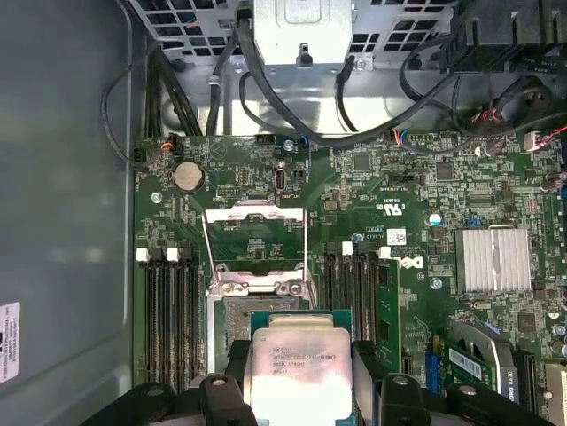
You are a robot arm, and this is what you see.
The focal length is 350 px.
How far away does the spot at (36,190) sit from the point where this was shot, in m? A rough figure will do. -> 0.15
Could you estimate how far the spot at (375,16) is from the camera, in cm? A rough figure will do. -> 22
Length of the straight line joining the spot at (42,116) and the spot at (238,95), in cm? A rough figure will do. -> 14
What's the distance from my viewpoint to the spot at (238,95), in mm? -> 268
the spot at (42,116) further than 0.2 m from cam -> no
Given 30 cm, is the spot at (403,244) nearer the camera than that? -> yes
